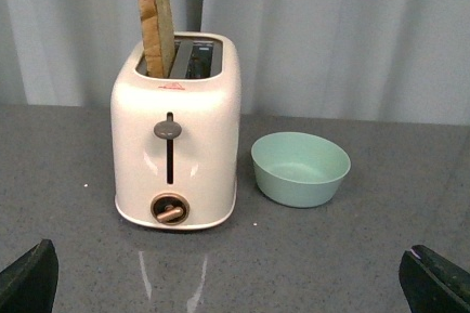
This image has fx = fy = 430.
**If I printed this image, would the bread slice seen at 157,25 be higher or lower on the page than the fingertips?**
The bread slice seen at 157,25 is higher in the image.

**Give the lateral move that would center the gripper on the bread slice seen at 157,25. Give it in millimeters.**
Probably 37 millimeters to the left.

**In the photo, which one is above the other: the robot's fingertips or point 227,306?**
In the photo, the robot's fingertips are above point 227,306.

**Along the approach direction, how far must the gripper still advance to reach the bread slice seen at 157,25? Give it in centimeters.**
35.7 centimeters ahead.

